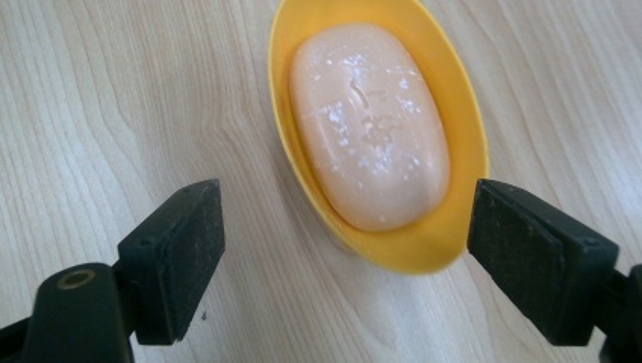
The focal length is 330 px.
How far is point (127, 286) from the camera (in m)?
0.066
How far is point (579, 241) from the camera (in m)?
0.064
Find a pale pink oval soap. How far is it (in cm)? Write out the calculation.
Position in the image: (368, 121)
Edges: (335, 28), (405, 224)
Size in the image = √((405 − 335)² + (224 − 28)²) = 208 px
Real size ≈ 8.5 cm
Depth = focal length × real size ÷ size in the image = 330 × 8.5 ÷ 208 = 13.5 cm
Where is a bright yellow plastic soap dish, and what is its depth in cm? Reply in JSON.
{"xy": [415, 248], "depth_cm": 12.8}
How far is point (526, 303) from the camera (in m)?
0.076
